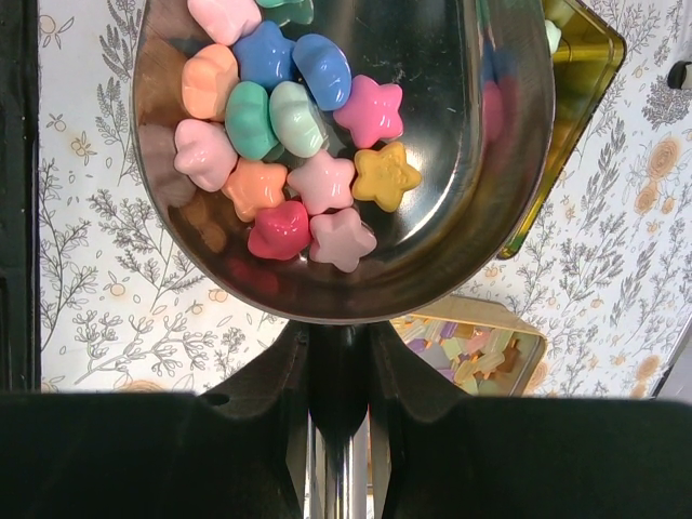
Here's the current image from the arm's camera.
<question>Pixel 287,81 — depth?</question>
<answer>I'd estimate 11.3 centimeters.</answer>
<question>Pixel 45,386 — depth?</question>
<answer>I'd estimate 29.8 centimeters.</answer>
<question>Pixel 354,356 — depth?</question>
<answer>I'd estimate 11.2 centimeters.</answer>
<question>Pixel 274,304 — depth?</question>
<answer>I'd estimate 11.1 centimeters.</answer>
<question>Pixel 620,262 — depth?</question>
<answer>I'd estimate 45.7 centimeters.</answer>
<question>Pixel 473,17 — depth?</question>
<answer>I'd estimate 12.3 centimeters.</answer>
